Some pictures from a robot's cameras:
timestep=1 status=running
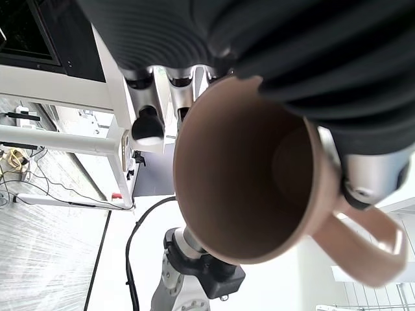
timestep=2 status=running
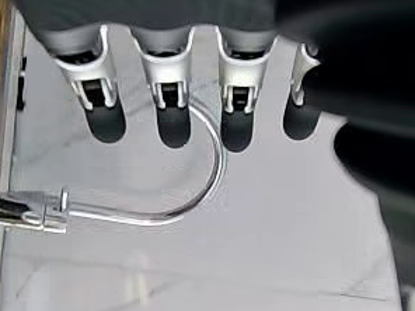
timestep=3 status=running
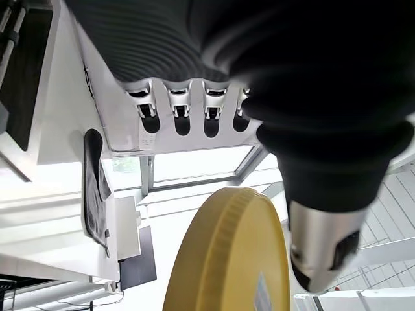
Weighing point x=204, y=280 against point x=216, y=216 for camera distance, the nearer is point x=204, y=280.
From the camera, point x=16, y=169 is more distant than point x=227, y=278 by 67 mm.
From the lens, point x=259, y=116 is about 64 mm away.
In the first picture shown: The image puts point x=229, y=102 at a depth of 124 mm.
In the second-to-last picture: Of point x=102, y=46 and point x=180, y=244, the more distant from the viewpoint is point x=180, y=244.
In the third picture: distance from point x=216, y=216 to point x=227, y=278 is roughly 34 mm
